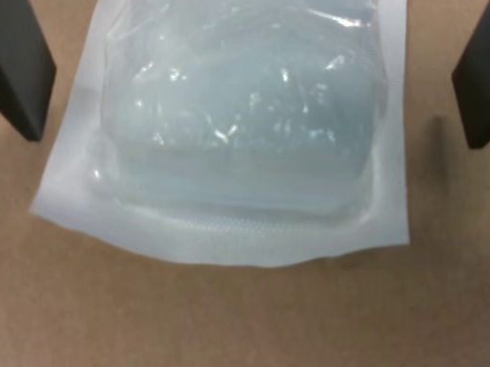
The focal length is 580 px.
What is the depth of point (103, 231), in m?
0.114
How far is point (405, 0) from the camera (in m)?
0.139
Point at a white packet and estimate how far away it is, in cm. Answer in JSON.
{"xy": [115, 186], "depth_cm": 11.5}
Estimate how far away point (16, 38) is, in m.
0.099
